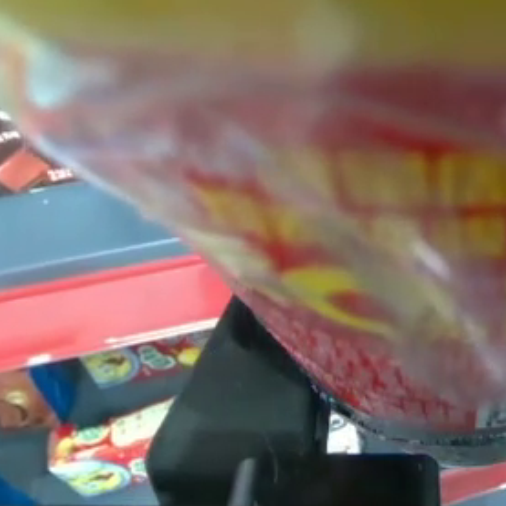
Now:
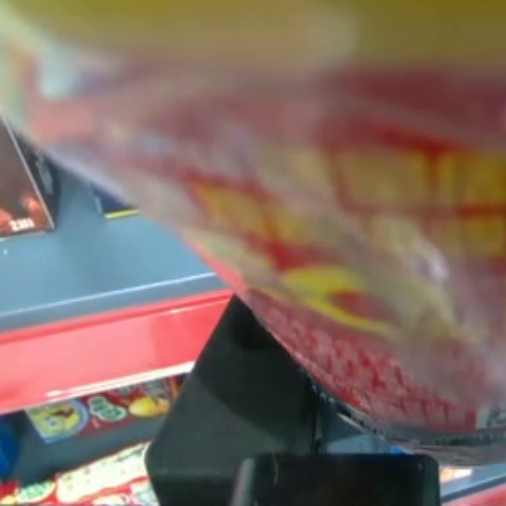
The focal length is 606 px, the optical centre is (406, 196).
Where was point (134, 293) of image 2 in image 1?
[172, 244]
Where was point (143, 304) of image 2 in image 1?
[182, 255]
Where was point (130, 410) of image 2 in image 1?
[179, 359]
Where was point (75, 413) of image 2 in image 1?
[127, 361]
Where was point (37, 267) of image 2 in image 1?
[76, 217]
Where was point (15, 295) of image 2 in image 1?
[55, 245]
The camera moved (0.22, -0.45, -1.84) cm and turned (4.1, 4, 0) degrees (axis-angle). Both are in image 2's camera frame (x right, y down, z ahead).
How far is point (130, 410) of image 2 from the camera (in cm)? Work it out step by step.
Same point in image 1: (179, 359)
Lens distortion: small
Corrected for the turn = (179, 359) rotated by (-4.1, -4, 0) degrees = (124, 412)
Shift in x = 124 - 130 = -6 px, too small to triangulate
Depth ~ 60.9 cm
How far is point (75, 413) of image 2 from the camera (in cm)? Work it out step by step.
Same point in image 1: (127, 361)
Lens distortion: small
Corrected for the turn = (127, 361) rotated by (-4.1, -4, 0) degrees = (67, 416)
Shift in x = 67 - 75 = -8 px, too small to triangulate
Depth ~ 58.8 cm
